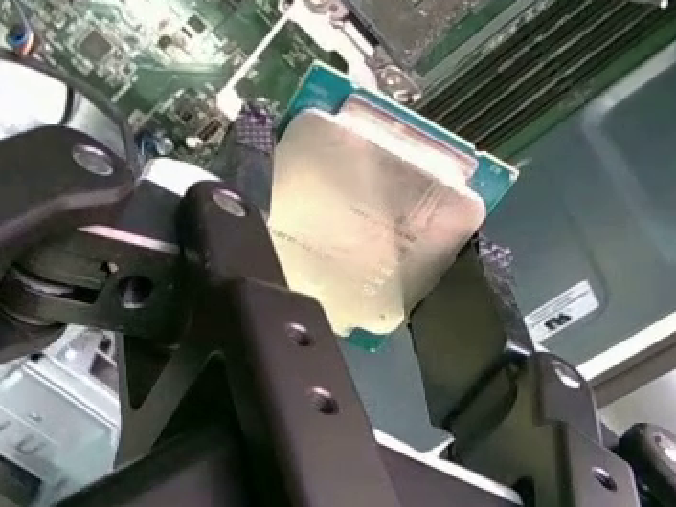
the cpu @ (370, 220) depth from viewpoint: 14.6cm
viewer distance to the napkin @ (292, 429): not in view
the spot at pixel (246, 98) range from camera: 34.0cm
